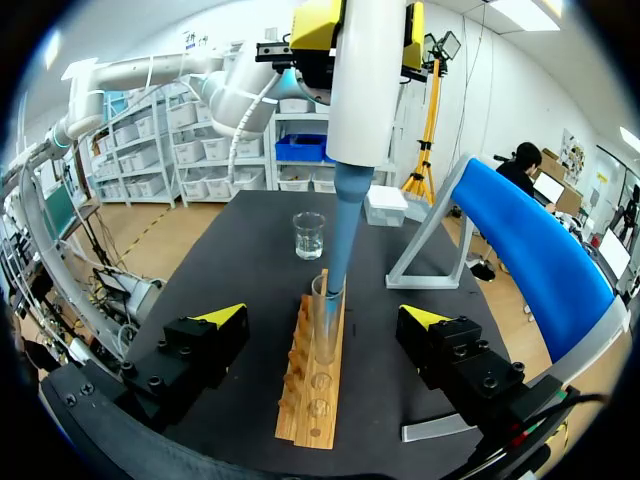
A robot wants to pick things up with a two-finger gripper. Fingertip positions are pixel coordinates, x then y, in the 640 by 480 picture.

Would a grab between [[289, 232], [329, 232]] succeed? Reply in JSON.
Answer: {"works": true}

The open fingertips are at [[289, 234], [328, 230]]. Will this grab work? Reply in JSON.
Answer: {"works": true}

